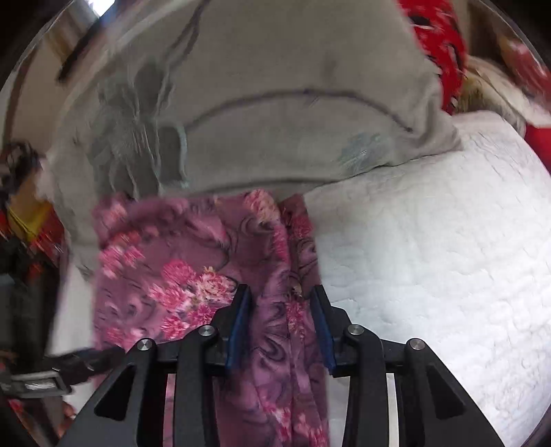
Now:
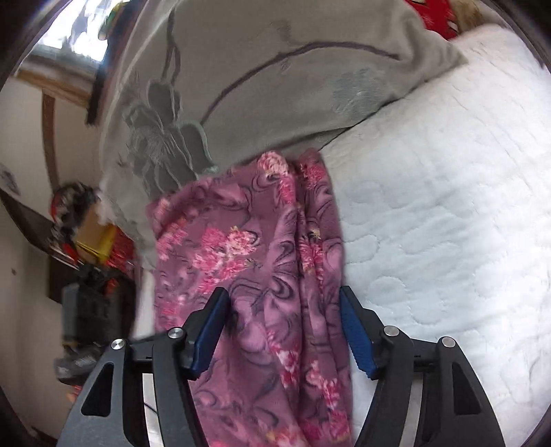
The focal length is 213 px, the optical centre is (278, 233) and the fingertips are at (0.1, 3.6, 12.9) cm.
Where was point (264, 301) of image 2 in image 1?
[252, 359]
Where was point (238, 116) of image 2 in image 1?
[234, 136]
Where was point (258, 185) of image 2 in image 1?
[248, 230]
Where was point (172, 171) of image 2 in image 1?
[132, 170]
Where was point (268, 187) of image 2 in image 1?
[259, 236]
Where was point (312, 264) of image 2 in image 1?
[296, 324]
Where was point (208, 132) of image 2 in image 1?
[191, 142]
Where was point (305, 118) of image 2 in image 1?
[304, 163]
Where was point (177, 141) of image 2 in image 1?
[149, 138]
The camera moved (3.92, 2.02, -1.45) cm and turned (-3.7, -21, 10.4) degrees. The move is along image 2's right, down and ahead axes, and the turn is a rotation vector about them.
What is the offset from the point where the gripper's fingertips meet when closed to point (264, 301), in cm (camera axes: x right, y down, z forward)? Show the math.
In image 1: (252, 359)
Lens distortion: noticeable, but triangulation still works here
Without the rotation = (252, 359) rotated by (3.7, 21, -10.4) degrees = (353, 341)
Disparity in x = 353 - 264 = 89 px
Pixels from centre = 353 - 278 = 75 px
Depth = (focal length · move right - pixels from centre · move ahead) / disparity = (213 · 3.92 - 75 · (-1.45)) / 89 = (834.96 - (-108.75)) / 89 = 943.71 / 89 = 10.6 cm
Right of the camera ≈ -0.7 cm
Down from the camera ≈ 3.6 cm
From the fingertips = (right, down, depth) - fingertips = (-0.7, 3.6, 10.6) - (0.1, 3.6, 12.9) = (-0.8, 0.0, -2.3) cm
Between the fingers? yes
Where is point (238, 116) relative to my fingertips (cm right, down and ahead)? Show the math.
In image 1: (234, 136)
Lens distortion: noticeable, but triangulation still works here
Without the rotation = (234, 136) rotated by (3.7, 21, -10.4) degrees = (294, 124)
Disparity in x = 294 - 238 = 56 px
Pixels from centre = 294 - 278 = 16 px
Depth = (focal length · move right - pixels from centre · move ahead) / disparity = (213 · 3.92 - 16 · (-1.45)) / 56 = (834.96 - (-23.2)) / 56 = 858.16 / 56 = 15.3 cm
Right of the camera ≈ -3.3 cm
Down from the camera ≈ -9.6 cm
From the fingertips = (right, down, depth) - fingertips = (-3.3, -9.6, 15.3) - (0.1, 3.6, 12.9) = (-3.4, -13.2, 2.4) cm
Between the fingers? no
